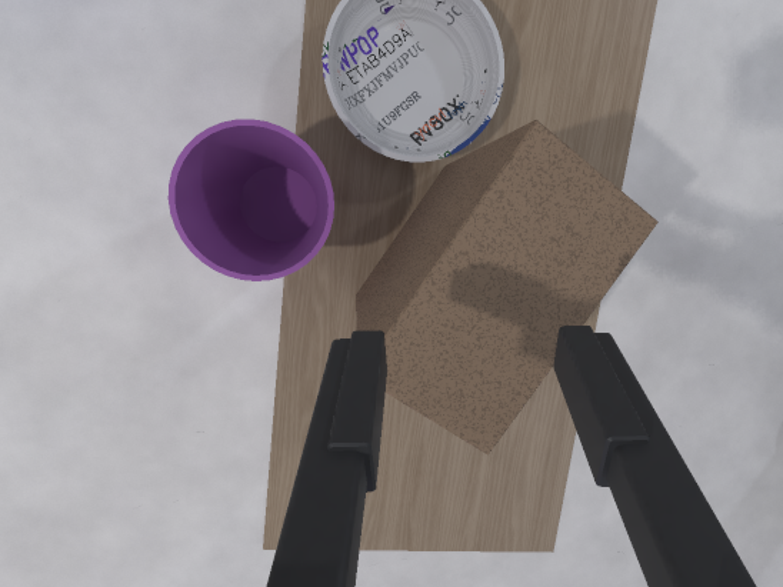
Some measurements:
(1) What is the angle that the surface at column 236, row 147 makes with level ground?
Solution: 82 degrees.
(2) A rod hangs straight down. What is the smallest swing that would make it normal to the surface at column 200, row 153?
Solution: 82 degrees.
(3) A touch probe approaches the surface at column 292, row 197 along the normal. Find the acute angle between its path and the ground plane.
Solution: 90 degrees.
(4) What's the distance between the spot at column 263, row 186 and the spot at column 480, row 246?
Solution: 20 cm.
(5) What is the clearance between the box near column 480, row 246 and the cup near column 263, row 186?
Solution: 4 cm.
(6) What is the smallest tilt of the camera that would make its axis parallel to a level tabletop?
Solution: 80 degrees.
